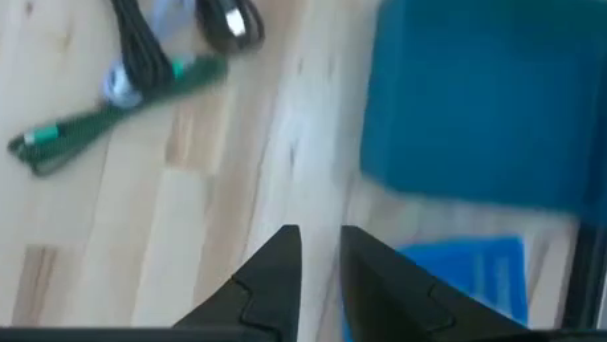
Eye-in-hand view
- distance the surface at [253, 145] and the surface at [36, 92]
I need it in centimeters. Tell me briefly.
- Just about 17.2 centimetres.
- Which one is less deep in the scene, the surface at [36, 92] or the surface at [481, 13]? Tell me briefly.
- The surface at [36, 92], I think.
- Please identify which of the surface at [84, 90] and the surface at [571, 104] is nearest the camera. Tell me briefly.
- The surface at [84, 90], it seems.
